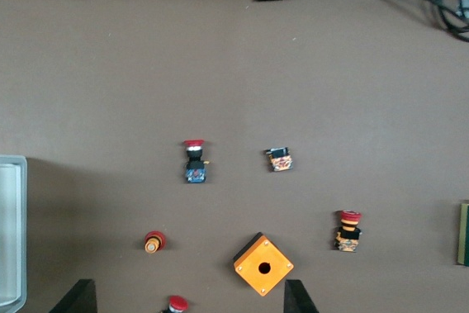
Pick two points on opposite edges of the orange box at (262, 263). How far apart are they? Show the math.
Actual size ~ 7.8 cm
Edges: (246, 280), (277, 248)
Size in the image = sqrt((277 - 246)**2 + (280 - 248)**2) = 45 px
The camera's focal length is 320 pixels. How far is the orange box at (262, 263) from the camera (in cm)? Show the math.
Distance = focal length * actual size / size in the image = 320 * 7.8 / 45 = 55.5 cm
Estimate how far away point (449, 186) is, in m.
0.623
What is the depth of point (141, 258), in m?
0.615
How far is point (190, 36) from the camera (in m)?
0.589
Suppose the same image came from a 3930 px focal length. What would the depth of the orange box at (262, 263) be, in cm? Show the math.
Distance = focal length * actual size / size in the image = 3930 * 7.8 / 45 = 681.2 cm
